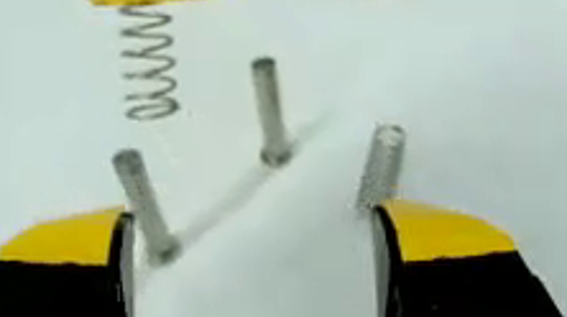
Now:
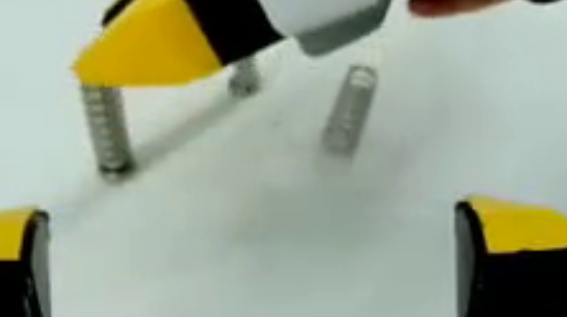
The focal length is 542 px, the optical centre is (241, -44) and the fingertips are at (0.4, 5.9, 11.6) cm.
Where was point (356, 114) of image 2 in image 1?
[387, 173]
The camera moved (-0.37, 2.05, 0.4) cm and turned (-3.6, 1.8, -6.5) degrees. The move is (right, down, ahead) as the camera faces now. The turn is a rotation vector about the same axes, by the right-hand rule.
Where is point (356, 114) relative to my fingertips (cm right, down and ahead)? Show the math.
Same point in image 1: (387, 173)
Lens distortion: too large to triangulate
Estimated depth ≈ 23.0 cm
Right of the camera ≈ 5.1 cm
Down from the camera ≈ 7.0 cm
Offset = (right, down, depth) - fingertips = (5.1, 7.0, 23.0) - (0.4, 5.9, 11.6) = (4.7, 1.1, 11.4) cm
Is that point where the fingertips would close? no
